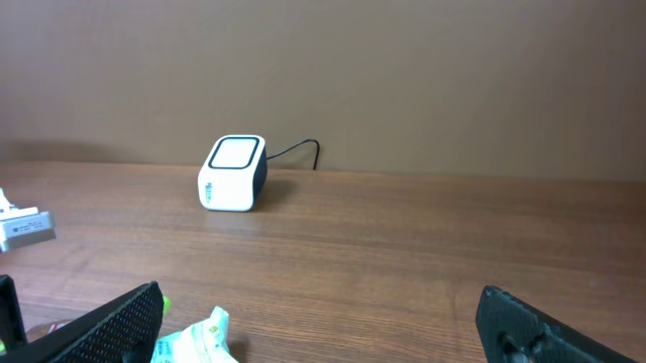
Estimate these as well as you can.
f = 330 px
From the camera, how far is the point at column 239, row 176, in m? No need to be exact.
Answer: About 0.49 m
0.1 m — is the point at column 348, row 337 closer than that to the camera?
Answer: No
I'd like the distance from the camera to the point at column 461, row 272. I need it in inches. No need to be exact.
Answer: About 14 in
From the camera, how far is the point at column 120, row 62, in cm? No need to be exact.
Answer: About 63 cm
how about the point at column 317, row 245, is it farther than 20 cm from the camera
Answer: Yes
